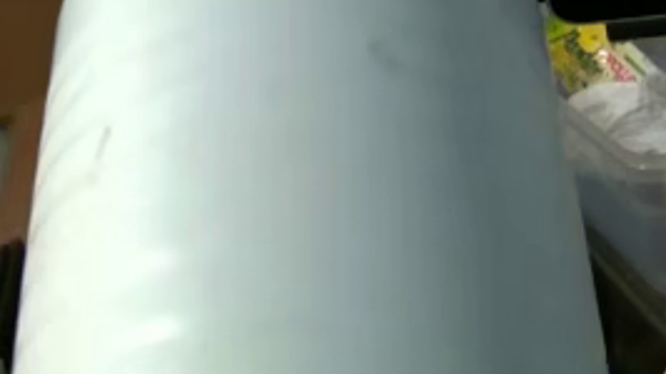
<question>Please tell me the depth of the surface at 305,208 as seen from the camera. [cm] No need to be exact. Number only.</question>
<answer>7</answer>
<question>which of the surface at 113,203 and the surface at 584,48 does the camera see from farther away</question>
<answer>surface at 584,48</answer>
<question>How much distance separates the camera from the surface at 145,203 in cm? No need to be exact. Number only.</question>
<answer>8</answer>
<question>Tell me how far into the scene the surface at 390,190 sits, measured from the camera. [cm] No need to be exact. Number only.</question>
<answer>8</answer>
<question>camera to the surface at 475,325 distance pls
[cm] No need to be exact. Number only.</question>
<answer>7</answer>
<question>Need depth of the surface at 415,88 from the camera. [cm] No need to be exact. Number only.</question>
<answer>8</answer>
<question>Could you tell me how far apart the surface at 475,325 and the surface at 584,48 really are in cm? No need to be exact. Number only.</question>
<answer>51</answer>
